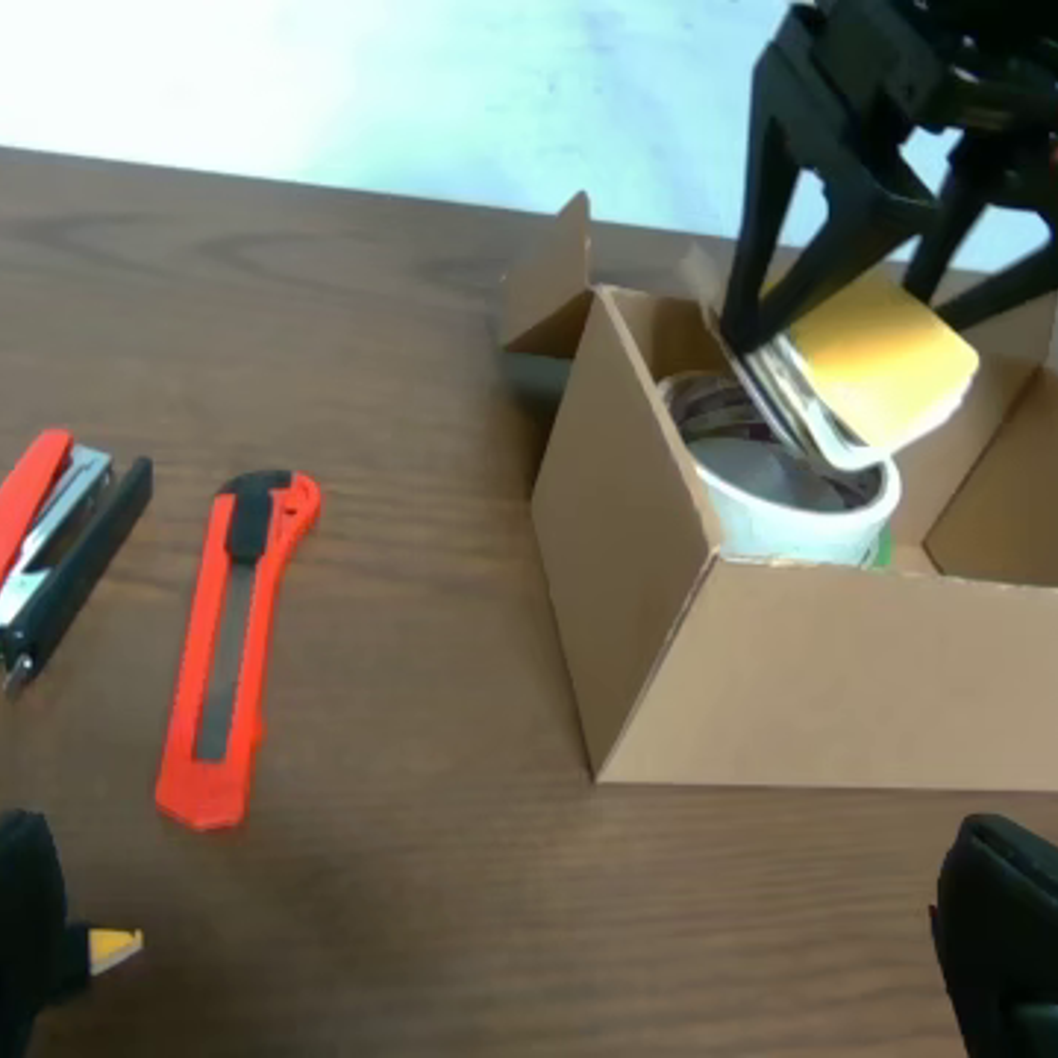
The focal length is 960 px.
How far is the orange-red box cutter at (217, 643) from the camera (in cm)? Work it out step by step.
True size ≈ 2.6 cm
Opposite edges: (186, 636), (266, 655)
Apparent size = √((266 − 186)² + (655 − 636)²) = 82 px
Depth = focal length × true size ÷ apparent size = 960 × 2.6 ÷ 82 = 30.4 cm
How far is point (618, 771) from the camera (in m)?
0.289
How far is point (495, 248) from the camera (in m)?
0.572
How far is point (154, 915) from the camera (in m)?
0.231
